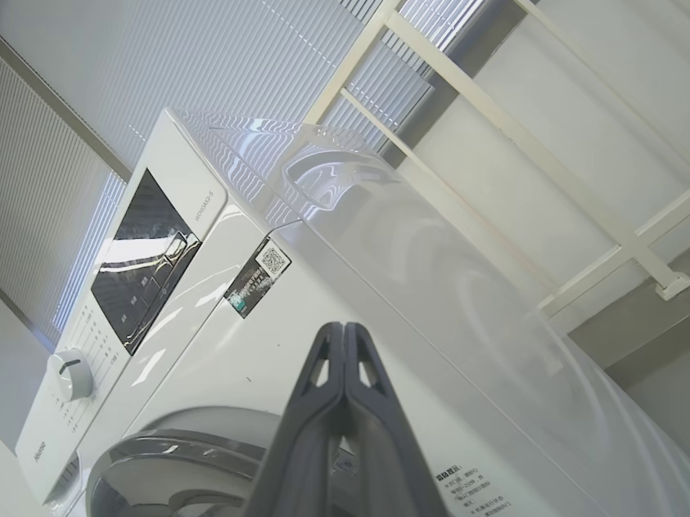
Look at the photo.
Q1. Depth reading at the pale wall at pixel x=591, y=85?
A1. 968 mm.

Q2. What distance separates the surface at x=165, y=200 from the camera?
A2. 330 mm.

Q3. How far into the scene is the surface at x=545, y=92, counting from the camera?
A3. 1001 mm.

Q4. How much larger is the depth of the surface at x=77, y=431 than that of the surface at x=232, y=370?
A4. 117 mm.

